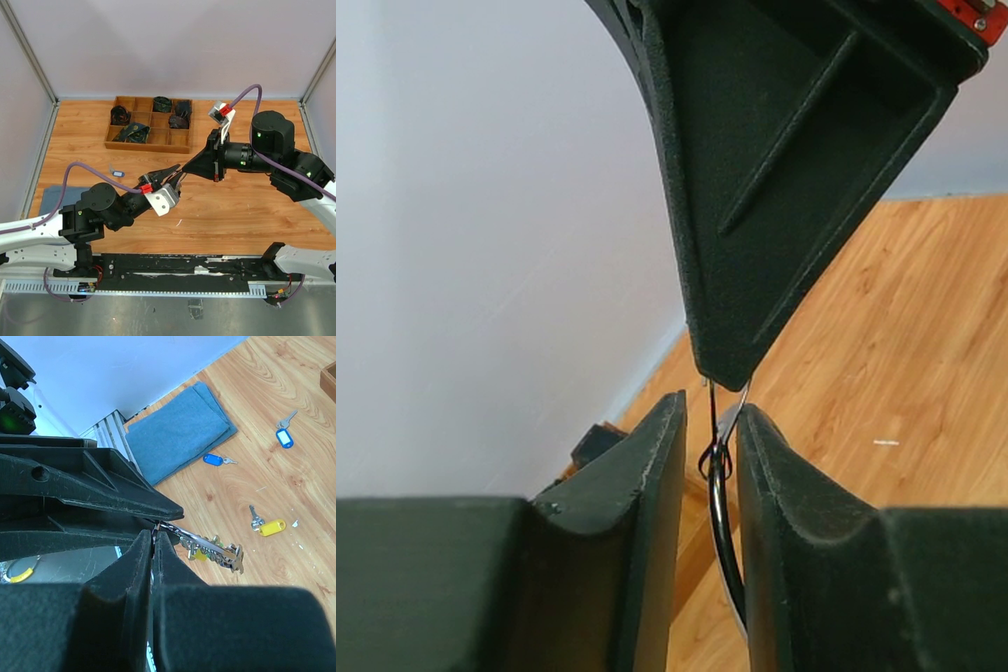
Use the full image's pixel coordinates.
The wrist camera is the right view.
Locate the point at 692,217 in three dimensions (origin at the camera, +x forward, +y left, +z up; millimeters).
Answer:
(121, -5, 26)

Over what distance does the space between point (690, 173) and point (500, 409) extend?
69.0cm

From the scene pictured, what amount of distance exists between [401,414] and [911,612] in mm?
743

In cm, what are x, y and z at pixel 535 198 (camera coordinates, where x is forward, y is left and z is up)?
(74.7, 18.2, 18.5)

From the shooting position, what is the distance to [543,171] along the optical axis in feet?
2.457

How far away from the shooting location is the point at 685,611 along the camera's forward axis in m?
0.549

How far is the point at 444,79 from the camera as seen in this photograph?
2.177 feet

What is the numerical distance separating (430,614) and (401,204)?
0.713m

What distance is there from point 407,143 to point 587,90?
253 millimetres

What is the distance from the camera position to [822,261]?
0.399 ft

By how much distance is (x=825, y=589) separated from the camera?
40mm

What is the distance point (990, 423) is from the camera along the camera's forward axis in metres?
0.483

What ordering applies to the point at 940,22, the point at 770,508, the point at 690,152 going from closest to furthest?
1. the point at 770,508
2. the point at 940,22
3. the point at 690,152

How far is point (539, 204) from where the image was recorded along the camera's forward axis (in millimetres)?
752

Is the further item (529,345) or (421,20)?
(529,345)

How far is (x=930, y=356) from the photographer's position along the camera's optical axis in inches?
22.52

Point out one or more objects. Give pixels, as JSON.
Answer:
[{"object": "single keyring", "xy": [721, 539]}]
